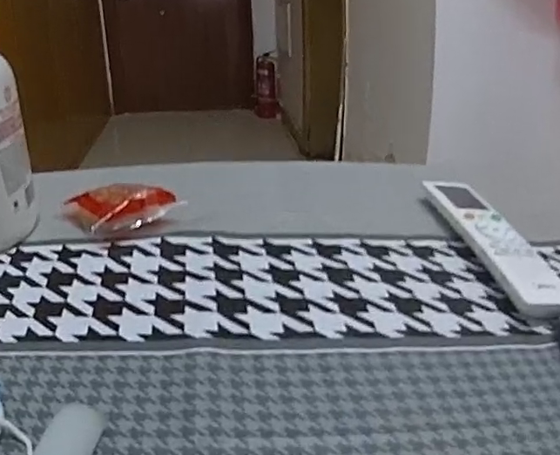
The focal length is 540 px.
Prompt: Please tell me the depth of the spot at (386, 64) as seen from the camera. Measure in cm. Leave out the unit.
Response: 159.7

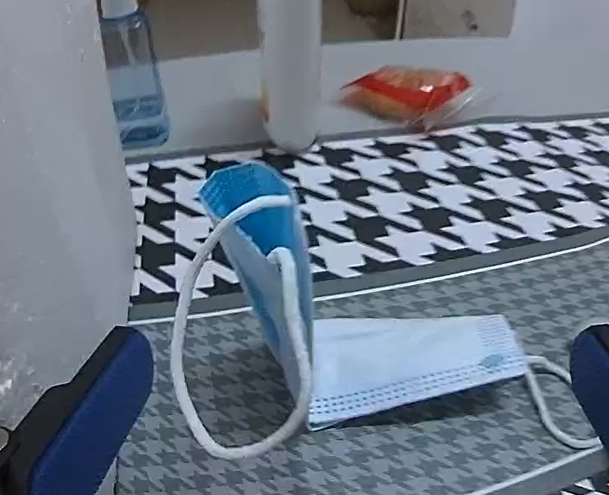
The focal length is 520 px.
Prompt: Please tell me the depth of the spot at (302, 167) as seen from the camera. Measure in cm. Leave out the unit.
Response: 30.7

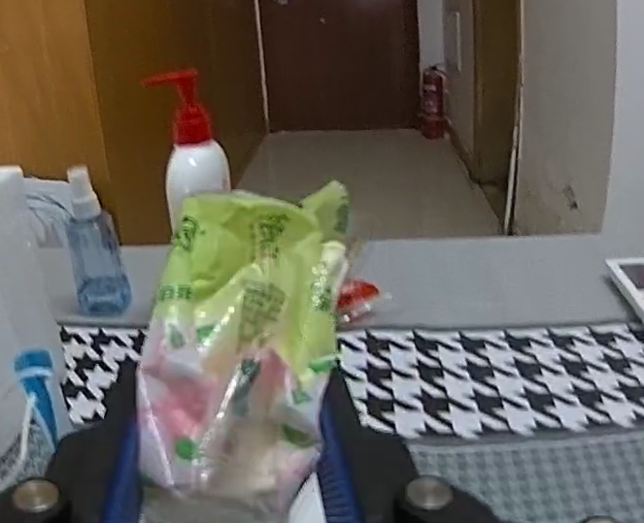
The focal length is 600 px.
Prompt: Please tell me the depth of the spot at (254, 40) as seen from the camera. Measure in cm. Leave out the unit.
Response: 360.5

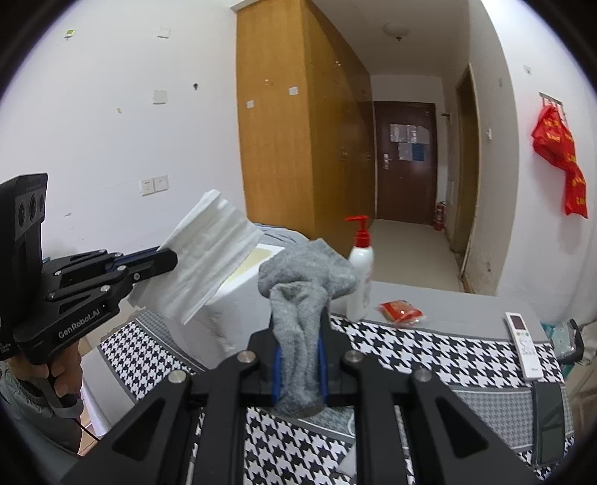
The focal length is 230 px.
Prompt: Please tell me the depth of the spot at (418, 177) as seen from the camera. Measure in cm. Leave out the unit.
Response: 315.3

